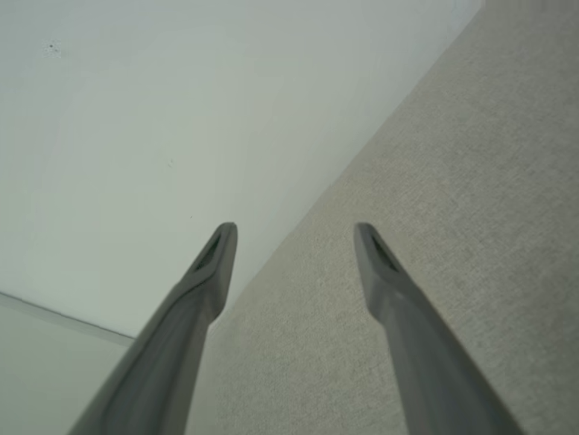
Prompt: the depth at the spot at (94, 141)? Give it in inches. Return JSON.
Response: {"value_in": 24.1}

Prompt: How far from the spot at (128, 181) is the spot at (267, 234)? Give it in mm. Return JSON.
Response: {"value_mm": 339}

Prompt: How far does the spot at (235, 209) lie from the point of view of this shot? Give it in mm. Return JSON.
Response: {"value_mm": 693}

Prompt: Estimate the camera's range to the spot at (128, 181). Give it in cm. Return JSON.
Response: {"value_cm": 66.3}

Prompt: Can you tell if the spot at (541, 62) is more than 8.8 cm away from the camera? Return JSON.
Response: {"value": true}

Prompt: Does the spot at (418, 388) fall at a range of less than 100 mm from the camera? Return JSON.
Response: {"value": true}

